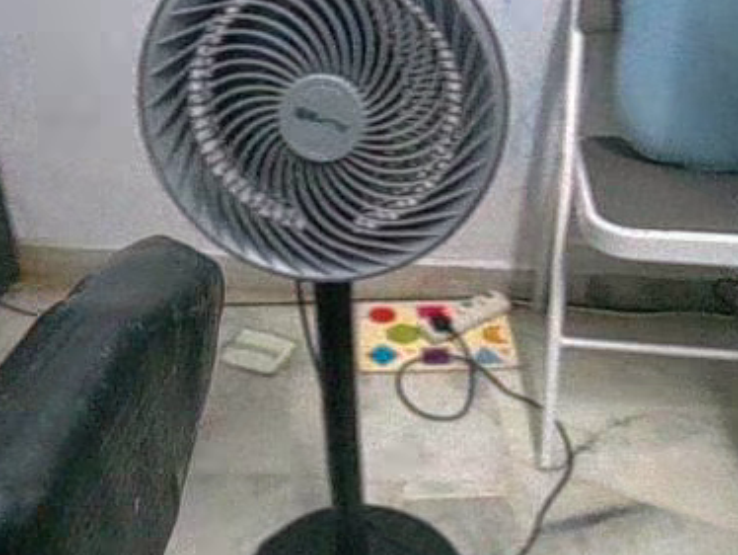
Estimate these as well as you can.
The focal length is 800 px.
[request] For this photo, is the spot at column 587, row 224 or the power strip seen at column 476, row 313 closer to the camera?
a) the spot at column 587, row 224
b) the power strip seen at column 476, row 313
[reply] a
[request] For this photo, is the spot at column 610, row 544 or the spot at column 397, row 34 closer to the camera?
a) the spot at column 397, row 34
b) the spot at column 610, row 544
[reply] a
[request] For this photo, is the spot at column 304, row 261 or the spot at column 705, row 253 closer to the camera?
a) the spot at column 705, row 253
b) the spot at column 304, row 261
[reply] b
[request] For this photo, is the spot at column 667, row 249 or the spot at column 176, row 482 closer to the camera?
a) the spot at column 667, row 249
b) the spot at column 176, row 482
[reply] b
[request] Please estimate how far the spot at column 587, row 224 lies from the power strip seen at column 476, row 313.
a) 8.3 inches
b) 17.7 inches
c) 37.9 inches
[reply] b
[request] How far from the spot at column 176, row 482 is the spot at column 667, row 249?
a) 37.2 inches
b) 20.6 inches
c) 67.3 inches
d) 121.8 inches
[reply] a
